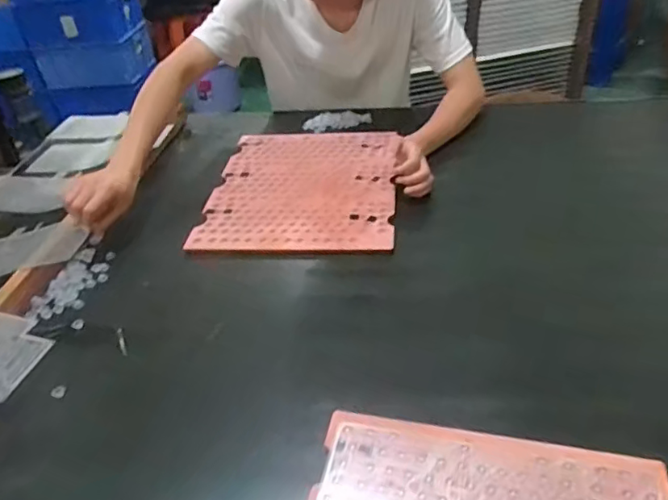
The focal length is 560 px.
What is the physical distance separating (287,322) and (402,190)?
1.029 feet

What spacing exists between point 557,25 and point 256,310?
1.979 metres

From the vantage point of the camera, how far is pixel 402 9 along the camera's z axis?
1064mm

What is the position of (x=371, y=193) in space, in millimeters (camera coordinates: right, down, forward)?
(62, -92, 917)

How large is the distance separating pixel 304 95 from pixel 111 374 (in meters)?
0.738

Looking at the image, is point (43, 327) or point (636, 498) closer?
point (636, 498)

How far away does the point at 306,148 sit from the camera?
41.95 inches

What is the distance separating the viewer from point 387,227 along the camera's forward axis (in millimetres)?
842

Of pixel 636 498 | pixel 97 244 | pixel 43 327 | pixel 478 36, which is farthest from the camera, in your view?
pixel 478 36

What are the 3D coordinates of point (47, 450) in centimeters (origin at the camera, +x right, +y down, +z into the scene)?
(-31.0, 21.6, 60.2)

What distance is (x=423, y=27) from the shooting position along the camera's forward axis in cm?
107.9

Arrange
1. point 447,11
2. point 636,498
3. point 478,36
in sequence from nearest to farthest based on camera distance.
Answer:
point 636,498 → point 447,11 → point 478,36

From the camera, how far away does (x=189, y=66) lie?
1.006 metres

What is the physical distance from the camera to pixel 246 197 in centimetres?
94.3

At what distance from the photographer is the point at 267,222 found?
881mm

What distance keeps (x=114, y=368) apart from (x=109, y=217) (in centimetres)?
27.5

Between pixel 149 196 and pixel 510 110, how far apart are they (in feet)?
2.363

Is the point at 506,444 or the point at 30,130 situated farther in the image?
the point at 30,130

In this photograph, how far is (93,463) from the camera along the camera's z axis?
1.893 feet

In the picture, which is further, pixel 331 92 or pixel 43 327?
pixel 331 92

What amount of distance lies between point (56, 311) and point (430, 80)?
3.091ft

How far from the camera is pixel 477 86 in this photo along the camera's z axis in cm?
106.8

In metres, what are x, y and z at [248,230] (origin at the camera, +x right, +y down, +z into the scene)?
(-0.133, -0.031, 0.868)
